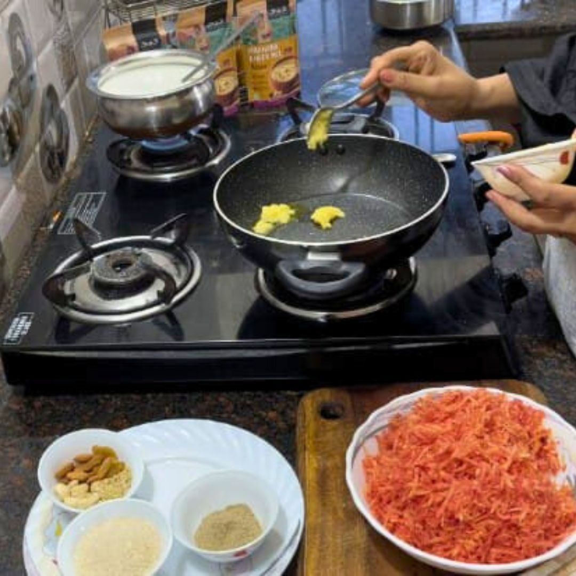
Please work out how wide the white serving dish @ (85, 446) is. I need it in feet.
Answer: 0.3
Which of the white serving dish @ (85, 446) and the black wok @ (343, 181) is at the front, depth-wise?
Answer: white serving dish
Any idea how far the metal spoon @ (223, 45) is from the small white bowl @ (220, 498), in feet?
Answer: 2.3
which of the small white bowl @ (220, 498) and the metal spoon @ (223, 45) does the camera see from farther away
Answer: metal spoon
